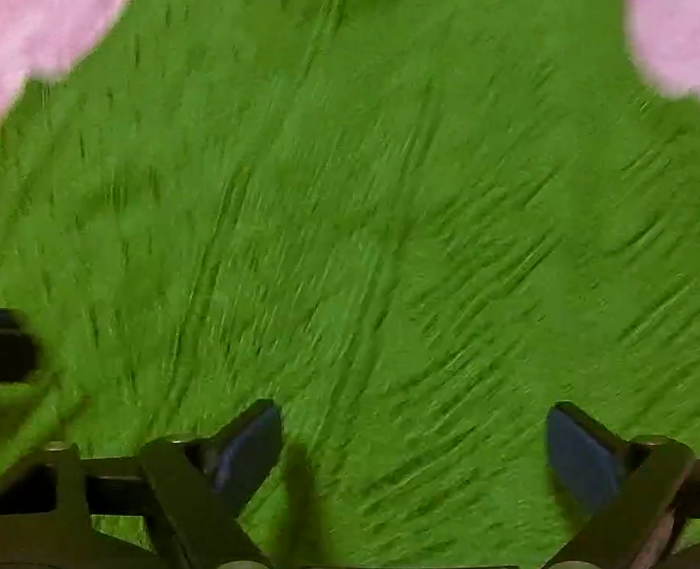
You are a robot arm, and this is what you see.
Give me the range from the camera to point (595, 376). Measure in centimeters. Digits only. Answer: 17.2
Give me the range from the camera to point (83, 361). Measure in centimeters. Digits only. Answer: 21.1
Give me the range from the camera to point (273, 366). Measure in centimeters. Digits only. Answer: 19.5
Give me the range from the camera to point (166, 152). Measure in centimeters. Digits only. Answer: 26.1
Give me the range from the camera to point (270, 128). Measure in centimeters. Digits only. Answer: 25.5
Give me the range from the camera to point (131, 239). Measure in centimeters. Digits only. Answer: 23.7
